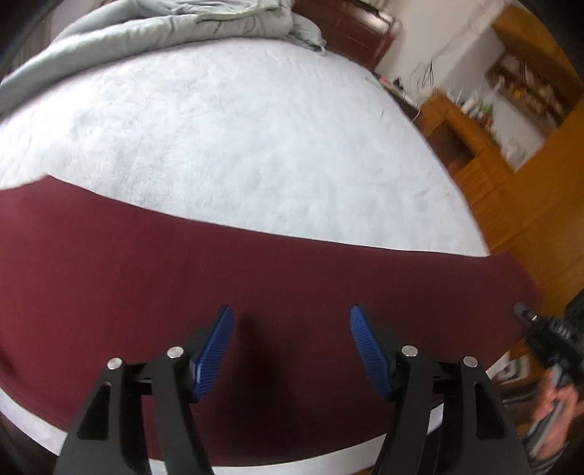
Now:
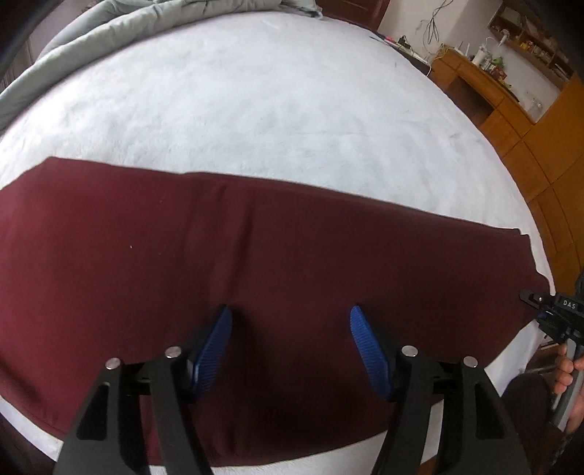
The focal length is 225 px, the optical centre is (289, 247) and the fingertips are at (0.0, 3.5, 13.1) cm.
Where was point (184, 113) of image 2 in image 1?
[183, 158]
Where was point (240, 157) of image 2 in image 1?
[228, 216]
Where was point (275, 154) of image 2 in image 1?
[254, 217]
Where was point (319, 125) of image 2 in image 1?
[294, 188]
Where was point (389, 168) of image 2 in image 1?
[347, 234]
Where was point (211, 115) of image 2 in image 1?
[206, 166]
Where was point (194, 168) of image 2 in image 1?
[190, 219]
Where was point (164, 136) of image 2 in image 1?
[165, 181]
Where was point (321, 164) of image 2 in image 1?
[290, 229]
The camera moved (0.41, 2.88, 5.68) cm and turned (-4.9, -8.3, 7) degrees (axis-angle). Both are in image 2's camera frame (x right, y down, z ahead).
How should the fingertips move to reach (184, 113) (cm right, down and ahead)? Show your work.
Match in image 1: (183, 158)
Lens distortion: too large to triangulate
Depth by eye ≈ 19.0 cm
Right of the camera ≈ -11.4 cm
Down from the camera ≈ -14.5 cm
Offset = (right, down, depth) − fingertips = (-11.4, -14.5, 19.0) − (0.0, 3.5, 13.1) = (-11.4, -18.0, 5.9) cm
Would the fingertips close on that exact spot? no
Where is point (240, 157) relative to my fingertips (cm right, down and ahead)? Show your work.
Match in image 1: (228, 216)
Lens distortion: too large to triangulate
Depth by eye ≈ 17.5 cm
Right of the camera ≈ -4.1 cm
Down from the camera ≈ -7.6 cm
Offset = (right, down, depth) − fingertips = (-4.1, -7.6, 17.5) − (0.0, 3.5, 13.1) = (-4.1, -11.1, 4.4) cm
Would the fingertips close on that exact spot? no
